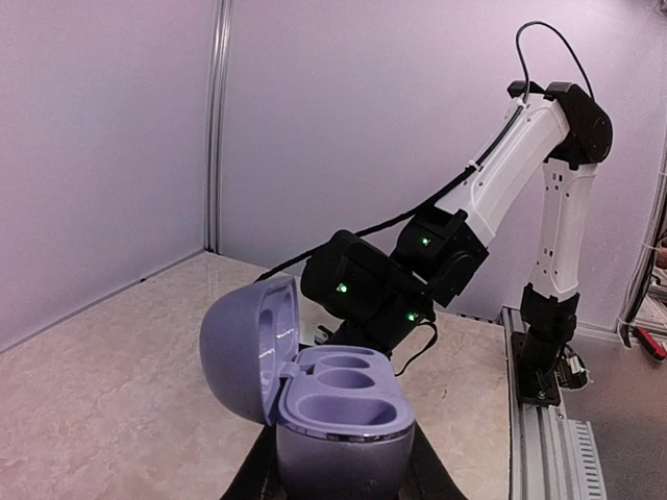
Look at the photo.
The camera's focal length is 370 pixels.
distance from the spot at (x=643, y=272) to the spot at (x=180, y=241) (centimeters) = 105
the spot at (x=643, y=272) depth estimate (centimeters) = 58
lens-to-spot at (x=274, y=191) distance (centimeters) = 85
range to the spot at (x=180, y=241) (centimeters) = 84
